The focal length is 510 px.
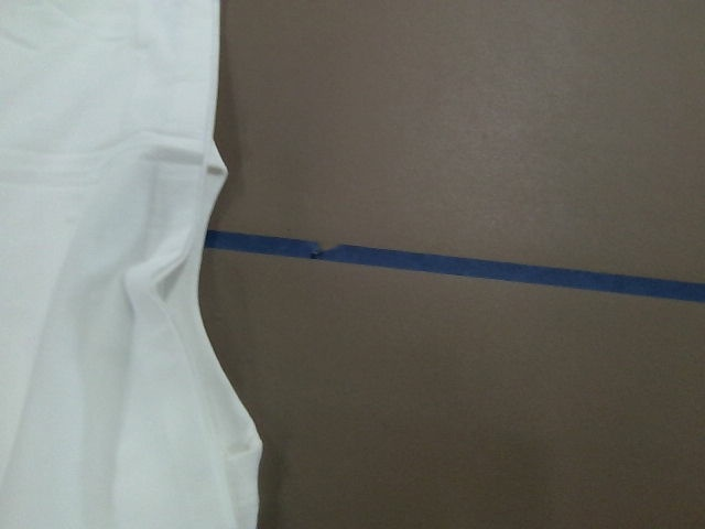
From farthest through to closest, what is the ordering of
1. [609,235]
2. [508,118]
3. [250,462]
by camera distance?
[508,118]
[609,235]
[250,462]

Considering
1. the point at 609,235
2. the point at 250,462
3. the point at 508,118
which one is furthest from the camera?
the point at 508,118

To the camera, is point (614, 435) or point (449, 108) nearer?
point (614, 435)

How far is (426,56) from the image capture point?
0.303 meters

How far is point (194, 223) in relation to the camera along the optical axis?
27.1 centimetres

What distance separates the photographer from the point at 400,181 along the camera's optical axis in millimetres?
279

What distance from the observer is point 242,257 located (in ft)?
0.883

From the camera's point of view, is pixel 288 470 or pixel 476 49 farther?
pixel 476 49

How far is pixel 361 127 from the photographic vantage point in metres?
0.290

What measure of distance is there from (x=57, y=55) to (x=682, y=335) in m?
0.378

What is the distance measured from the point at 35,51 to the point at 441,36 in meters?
0.243

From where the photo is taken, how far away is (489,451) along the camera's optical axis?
0.239 meters

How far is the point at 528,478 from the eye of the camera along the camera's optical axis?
235mm

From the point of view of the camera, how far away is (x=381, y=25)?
1.018 feet

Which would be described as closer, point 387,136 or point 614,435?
point 614,435

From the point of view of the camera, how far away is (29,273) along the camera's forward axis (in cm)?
26.3

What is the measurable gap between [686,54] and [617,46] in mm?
41

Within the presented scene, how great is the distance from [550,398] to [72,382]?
0.750 feet

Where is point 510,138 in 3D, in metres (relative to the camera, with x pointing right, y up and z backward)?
(0.088, 0.070, -0.286)

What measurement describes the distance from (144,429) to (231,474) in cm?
4.6

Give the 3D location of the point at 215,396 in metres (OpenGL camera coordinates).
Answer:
(-0.067, -0.064, -0.246)

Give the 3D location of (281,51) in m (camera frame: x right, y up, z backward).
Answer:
(-0.043, 0.127, -0.306)

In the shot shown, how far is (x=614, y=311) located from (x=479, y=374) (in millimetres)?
76
